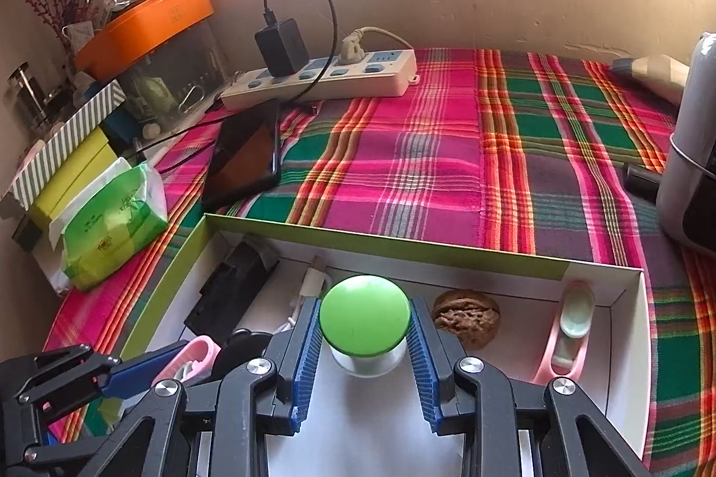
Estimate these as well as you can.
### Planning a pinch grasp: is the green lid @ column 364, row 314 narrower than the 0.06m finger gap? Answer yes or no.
yes

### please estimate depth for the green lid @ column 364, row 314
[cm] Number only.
11.0

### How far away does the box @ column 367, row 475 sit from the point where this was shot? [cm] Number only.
10.2

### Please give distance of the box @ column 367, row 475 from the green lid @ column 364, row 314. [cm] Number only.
7.4

